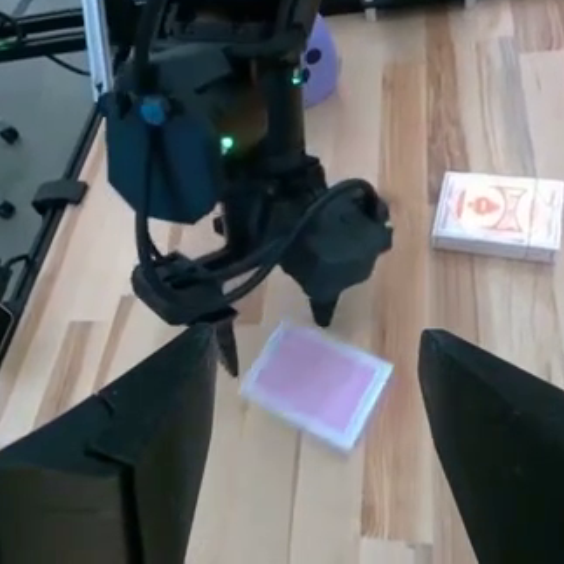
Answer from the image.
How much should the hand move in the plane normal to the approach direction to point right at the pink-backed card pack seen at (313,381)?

right 0.023 meters, down 0.176 meters

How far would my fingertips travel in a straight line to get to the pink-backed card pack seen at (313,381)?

0.311 meters

